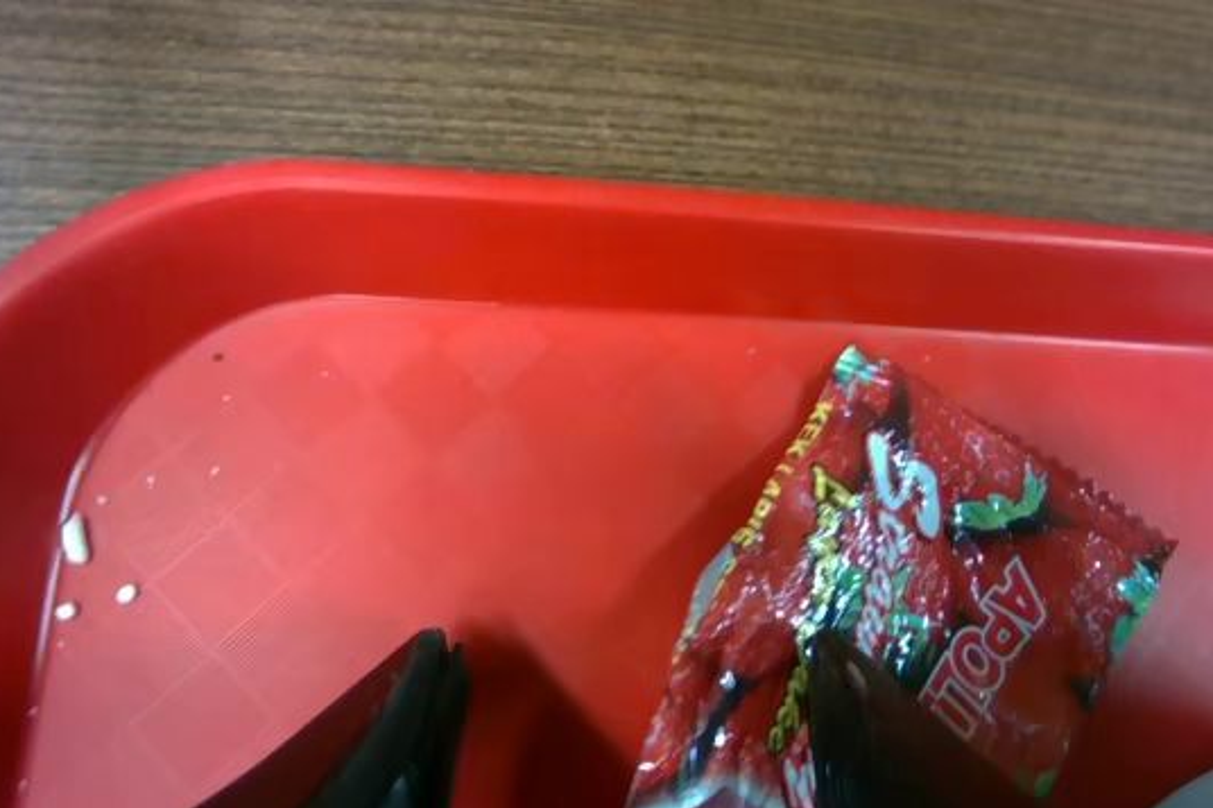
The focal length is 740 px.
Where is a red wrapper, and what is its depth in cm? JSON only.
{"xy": [931, 544], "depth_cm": 10.0}
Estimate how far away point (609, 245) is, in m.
0.109
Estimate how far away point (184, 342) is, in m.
0.107
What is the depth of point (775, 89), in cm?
13.6
